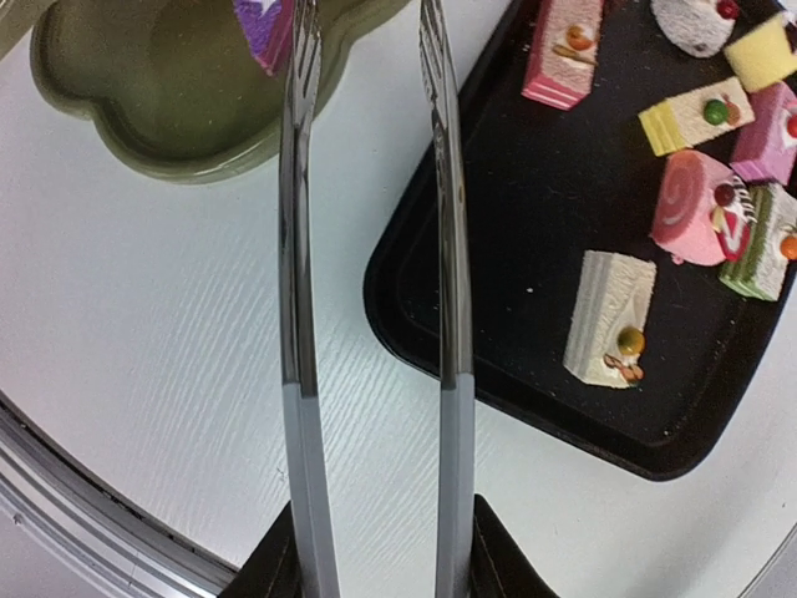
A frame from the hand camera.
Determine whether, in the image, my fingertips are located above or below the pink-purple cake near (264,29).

below

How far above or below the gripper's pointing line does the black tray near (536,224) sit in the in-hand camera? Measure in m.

up 0.028

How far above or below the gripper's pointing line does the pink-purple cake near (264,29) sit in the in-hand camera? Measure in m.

up 0.129

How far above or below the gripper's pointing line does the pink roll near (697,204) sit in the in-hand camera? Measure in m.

up 0.055

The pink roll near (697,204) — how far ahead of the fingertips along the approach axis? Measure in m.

0.110

